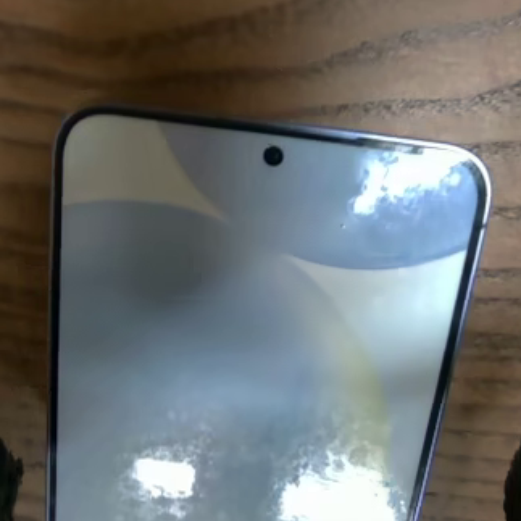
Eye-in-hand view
What forward advance puts the fingertips level with the phone, in inches? Number only. Answer: 0.9
pointing at the phone: required horizontal and vertical move
(Unit: inches) Number only. Count right and down as positive. Answer: 0.0, -0.6
